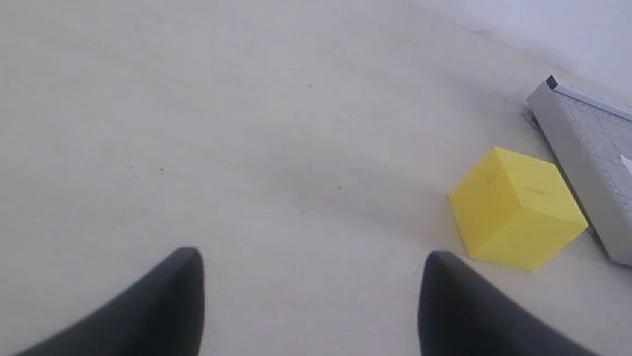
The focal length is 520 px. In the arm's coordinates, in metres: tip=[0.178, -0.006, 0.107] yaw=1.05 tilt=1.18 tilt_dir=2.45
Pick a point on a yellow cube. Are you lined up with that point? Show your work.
Yellow cube: pixel (517, 213)
Going straight down, the gripper lands: below the picture
Gap right in the picture ≈ 0.192 m
Gap up in the picture ≈ 0.162 m
Picture right, in the arm's axes = (cos(yaw), sin(yaw)) = (cos(1.05), sin(1.05)) = (0.498, 0.867)
Picture up, in the arm's axes = (-sin(yaw), cos(yaw)) = (-0.867, 0.498)
Move = gap right × picture right + gap up × picture up = 0.192 × (0.498, 0.867) + 0.162 × (-0.867, 0.498) = (-0.045, 0.247) m
New position = tip + move = (0.178, -0.006) + (-0.045, 0.247) = (0.133, 0.241) m
Distance to move = √((-0.045)² + 0.247²) = 0.251 m
Lined up (within 0.02 m)? 0.251 ≥ 0.02, so no
